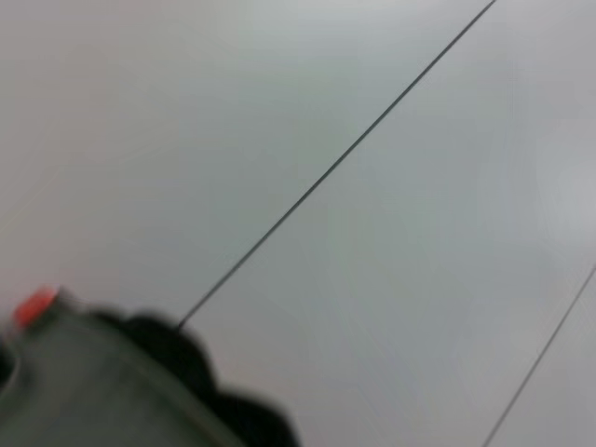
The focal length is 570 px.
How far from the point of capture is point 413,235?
0.62 meters

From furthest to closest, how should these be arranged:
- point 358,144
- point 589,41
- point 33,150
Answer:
point 589,41
point 358,144
point 33,150

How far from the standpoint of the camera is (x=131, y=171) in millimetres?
471

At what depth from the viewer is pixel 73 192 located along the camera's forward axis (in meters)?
0.45

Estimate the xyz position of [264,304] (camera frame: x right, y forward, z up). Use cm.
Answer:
(-2.6, 53.0, -7.4)

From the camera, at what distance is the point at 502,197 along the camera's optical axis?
0.70 metres

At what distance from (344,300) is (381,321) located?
0.06m

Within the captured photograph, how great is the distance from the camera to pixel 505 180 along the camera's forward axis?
69.9cm

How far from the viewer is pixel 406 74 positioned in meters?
0.62

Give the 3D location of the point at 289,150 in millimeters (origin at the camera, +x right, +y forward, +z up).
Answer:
(-3, 547, 74)

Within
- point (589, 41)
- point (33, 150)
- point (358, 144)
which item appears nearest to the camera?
point (33, 150)

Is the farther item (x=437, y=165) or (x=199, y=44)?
(x=437, y=165)

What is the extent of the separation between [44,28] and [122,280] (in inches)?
8.12

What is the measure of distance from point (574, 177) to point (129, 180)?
59.5 centimetres

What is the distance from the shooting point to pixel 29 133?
17.13 inches

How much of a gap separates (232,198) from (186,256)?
6.7cm

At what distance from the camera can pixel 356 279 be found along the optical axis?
584 mm

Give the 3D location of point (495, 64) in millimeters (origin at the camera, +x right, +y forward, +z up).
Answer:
(246, 690, 195)

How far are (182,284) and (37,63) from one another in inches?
8.23

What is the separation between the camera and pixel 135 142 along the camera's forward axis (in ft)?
1.56

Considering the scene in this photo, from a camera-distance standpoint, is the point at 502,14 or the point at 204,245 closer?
the point at 204,245

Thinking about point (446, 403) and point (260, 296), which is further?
point (446, 403)

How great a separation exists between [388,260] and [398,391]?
142 millimetres
